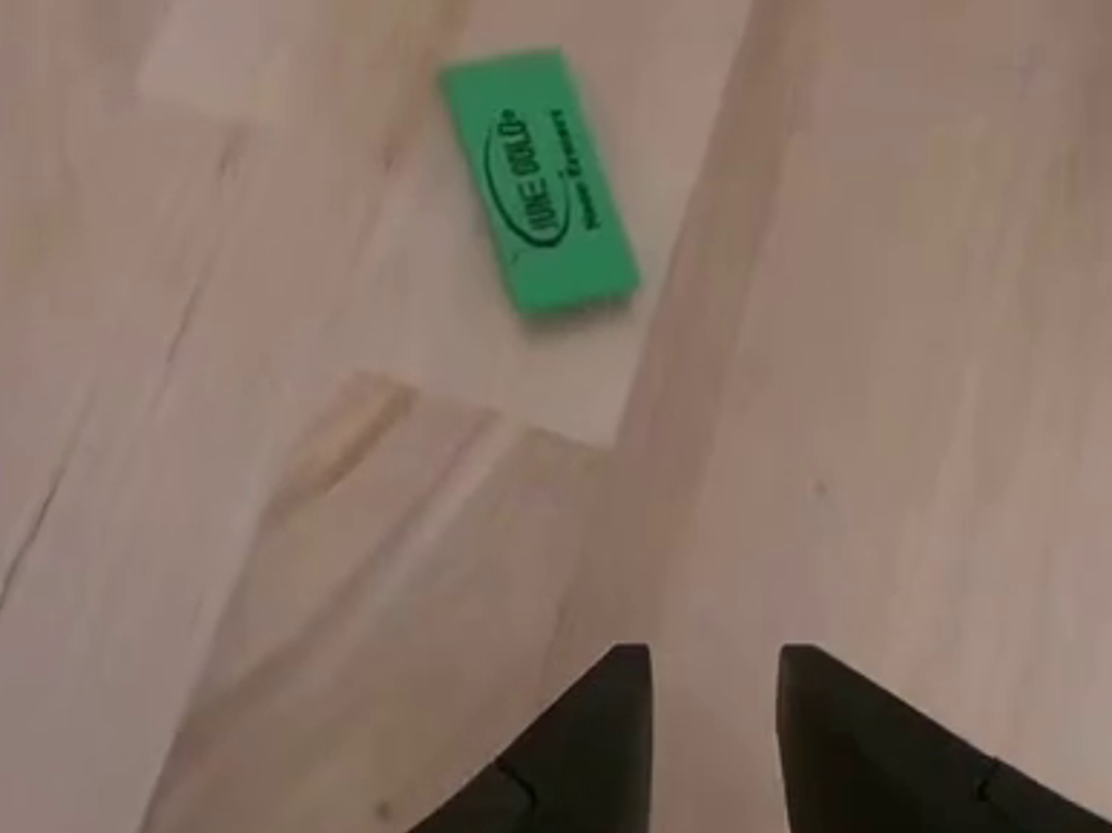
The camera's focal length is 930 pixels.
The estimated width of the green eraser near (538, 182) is 0.02 m.
